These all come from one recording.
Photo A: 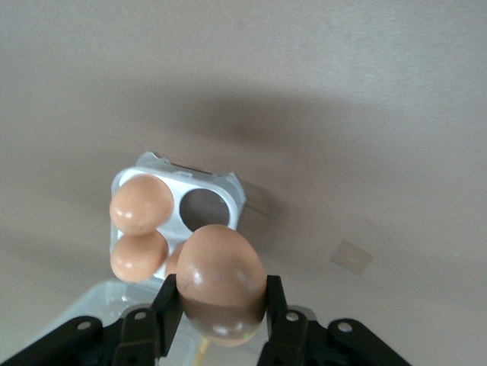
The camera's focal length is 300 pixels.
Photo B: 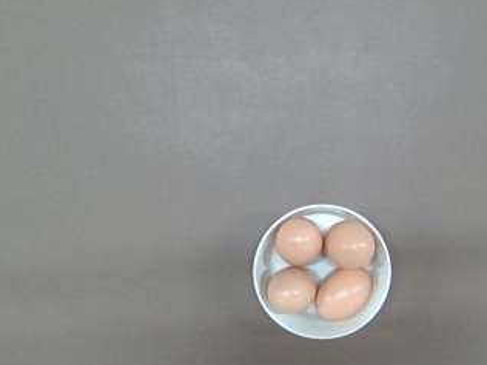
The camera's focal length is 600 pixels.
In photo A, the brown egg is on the left.
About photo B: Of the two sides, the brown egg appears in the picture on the right.
